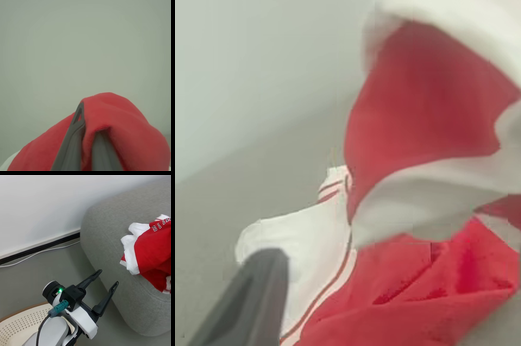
Depth reading at point x=243, y=309?
Options: 34.7 cm | 9.3 cm | 14.5 cm | 22.4 cm
9.3 cm
In this picture, how far from the camera is point x=306, y=177?
Options: 13.6 cm | 65.4 cm | 29.8 cm
65.4 cm
Point x=178, y=217 further away than point x=253, y=105?
Options: No | Yes
No
Report the depth value at point x=444, y=6.
Options: 3.1 cm | 27.6 cm | 6.4 cm | 13.3 cm
13.3 cm
What depth does the camera see point x=470, y=157 at?
Options: 4.2 cm | 27.2 cm | 7.8 cm | 14.6 cm
14.6 cm
